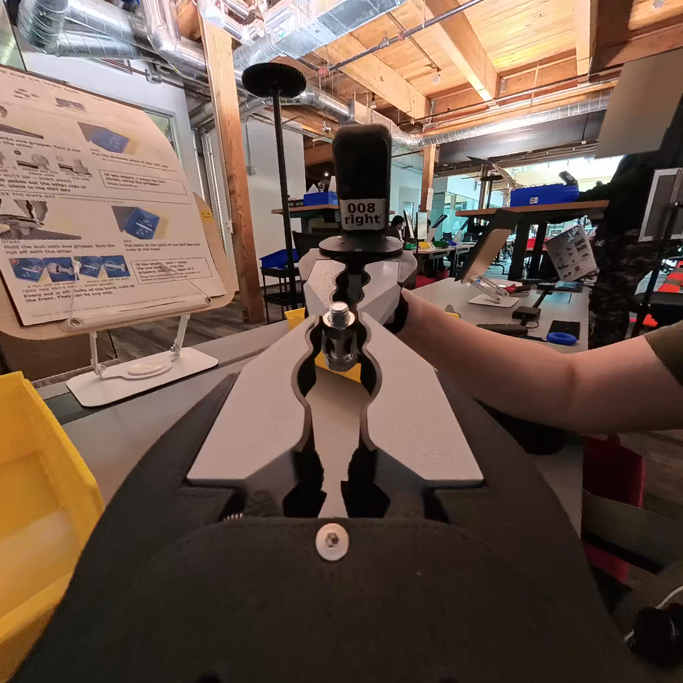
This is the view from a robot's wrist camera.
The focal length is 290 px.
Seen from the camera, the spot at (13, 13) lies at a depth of 2.18 meters.
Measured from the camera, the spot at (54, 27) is 2.15 meters away.
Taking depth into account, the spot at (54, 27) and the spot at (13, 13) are 0.37 meters apart.
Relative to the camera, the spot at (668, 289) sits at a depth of 2.76 meters.
